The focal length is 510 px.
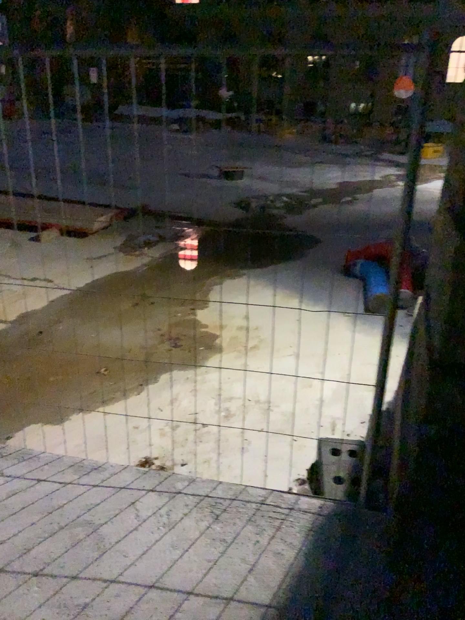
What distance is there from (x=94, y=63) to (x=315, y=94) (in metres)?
0.78

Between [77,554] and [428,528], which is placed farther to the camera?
[428,528]

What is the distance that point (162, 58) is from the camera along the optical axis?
1.76 metres

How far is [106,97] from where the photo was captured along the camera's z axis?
1845 millimetres

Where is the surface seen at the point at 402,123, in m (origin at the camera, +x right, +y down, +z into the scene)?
(0.55, -0.58, 1.67)

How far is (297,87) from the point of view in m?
1.70

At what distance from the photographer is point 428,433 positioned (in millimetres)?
1947

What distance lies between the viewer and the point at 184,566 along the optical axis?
177 centimetres

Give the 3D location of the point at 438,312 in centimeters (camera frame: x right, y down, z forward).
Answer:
(77, 3, 190)

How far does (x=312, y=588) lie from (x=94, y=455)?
1.40 metres

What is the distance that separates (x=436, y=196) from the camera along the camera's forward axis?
189 cm

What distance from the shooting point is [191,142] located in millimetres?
1846

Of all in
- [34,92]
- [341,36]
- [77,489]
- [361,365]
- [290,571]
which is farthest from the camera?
[361,365]

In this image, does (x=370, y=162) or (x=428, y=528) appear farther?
(x=428, y=528)

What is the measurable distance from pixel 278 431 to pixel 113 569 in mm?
1388

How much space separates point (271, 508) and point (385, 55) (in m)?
1.67

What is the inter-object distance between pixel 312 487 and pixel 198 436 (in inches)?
31.3

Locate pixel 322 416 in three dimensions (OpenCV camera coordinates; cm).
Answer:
(55, 69, 313)

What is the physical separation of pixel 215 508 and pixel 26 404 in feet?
5.69

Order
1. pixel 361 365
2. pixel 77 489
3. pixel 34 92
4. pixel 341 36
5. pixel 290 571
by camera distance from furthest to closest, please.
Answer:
pixel 361 365 > pixel 77 489 > pixel 34 92 > pixel 290 571 > pixel 341 36

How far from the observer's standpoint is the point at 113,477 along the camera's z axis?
7.27 ft

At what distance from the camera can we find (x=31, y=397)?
3.32 metres

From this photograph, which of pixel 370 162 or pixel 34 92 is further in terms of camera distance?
pixel 34 92
